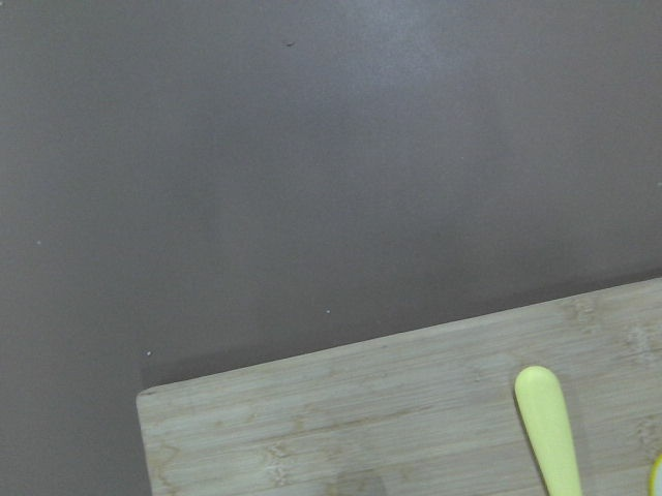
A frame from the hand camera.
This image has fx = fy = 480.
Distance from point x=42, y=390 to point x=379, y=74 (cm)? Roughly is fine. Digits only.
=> 29
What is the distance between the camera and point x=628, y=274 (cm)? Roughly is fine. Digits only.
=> 26
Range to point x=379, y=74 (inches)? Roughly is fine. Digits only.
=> 11
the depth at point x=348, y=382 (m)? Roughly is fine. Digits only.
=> 0.27
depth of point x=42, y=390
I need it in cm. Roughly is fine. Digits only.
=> 30
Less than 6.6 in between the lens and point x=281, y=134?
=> no
